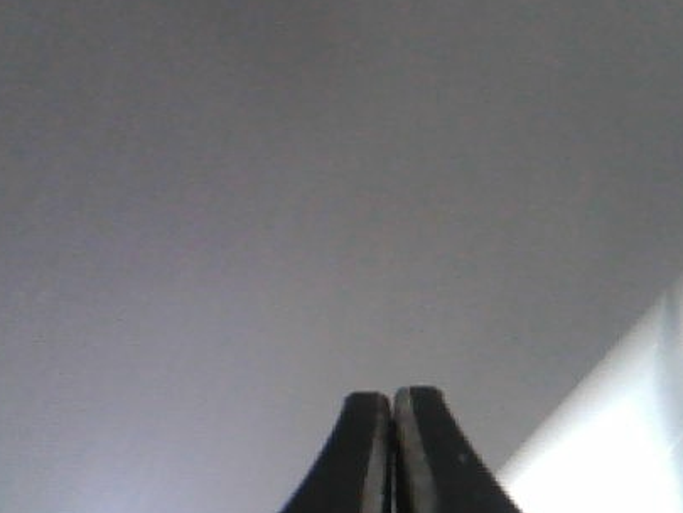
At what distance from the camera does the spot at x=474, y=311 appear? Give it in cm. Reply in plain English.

Estimated at 28.0 centimeters.

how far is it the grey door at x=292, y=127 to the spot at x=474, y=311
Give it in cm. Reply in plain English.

approx 9.9 centimeters

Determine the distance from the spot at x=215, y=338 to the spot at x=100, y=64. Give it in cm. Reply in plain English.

Looks like 9.3 centimeters.

